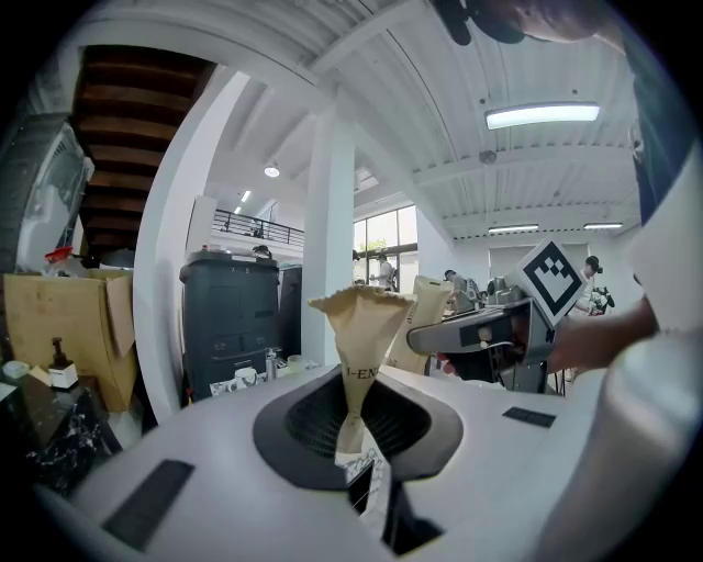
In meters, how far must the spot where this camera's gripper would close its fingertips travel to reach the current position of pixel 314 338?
0.851

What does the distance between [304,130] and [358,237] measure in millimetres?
4249

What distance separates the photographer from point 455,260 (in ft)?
16.060

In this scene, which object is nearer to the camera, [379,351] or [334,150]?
[379,351]

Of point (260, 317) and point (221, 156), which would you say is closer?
point (260, 317)

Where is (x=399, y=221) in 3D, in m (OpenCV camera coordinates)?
(1.887, -2.374, 6.078)

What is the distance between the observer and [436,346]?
156 millimetres

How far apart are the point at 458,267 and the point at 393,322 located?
233.38 inches

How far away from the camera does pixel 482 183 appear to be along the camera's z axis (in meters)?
2.022

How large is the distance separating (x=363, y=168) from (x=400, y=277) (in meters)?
3.925

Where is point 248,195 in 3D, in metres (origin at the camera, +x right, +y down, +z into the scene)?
(-3.407, -2.900, 4.684)

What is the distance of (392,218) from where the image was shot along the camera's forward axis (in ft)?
20.374

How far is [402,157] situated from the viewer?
1.753 m

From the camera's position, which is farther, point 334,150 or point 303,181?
point 303,181

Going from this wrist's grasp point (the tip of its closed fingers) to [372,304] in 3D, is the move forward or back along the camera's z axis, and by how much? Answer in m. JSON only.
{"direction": "back", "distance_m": 0.031}

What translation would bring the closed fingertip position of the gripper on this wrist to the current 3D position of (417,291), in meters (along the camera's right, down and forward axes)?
(0.074, -0.042, 0.084)

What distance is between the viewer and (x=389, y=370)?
0.308ft

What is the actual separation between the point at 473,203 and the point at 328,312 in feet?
12.830

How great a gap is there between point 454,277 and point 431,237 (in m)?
3.218

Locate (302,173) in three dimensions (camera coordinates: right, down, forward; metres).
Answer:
(-1.599, -3.624, 4.852)

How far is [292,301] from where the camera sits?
126.7 cm

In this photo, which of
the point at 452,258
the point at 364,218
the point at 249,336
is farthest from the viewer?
the point at 364,218

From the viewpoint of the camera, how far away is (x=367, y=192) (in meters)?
5.630

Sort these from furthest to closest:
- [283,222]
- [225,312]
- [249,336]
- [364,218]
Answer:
[364,218], [283,222], [249,336], [225,312]

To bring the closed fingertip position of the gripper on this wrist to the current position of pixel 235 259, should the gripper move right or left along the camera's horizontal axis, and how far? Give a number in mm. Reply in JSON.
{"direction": "left", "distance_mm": 576}

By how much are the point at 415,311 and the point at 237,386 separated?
1.968 ft

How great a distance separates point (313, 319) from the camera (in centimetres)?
90.3
